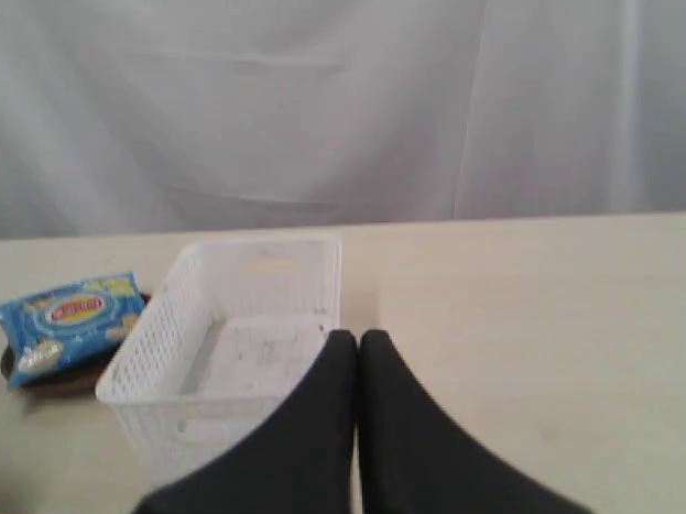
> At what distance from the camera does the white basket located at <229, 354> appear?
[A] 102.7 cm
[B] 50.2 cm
B
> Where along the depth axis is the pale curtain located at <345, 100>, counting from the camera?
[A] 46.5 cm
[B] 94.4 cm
B
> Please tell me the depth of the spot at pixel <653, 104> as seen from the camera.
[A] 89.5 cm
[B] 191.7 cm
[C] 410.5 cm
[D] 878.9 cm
A
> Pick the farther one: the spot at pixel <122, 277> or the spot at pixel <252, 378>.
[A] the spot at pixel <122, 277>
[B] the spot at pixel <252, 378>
A
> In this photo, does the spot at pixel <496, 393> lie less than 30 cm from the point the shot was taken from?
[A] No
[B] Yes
A
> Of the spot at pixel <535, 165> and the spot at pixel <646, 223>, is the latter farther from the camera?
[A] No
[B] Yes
A
